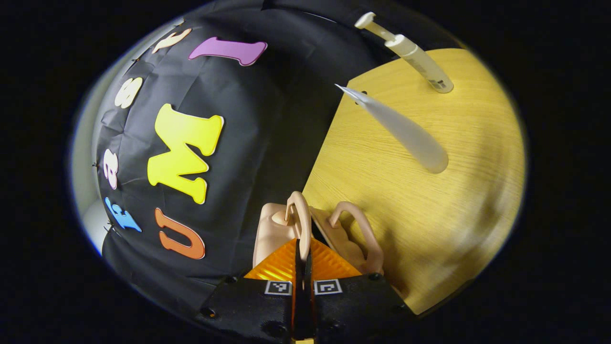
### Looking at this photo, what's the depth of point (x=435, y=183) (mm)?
153 mm.

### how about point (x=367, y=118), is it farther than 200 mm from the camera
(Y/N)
Y.

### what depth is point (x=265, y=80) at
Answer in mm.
396 mm.

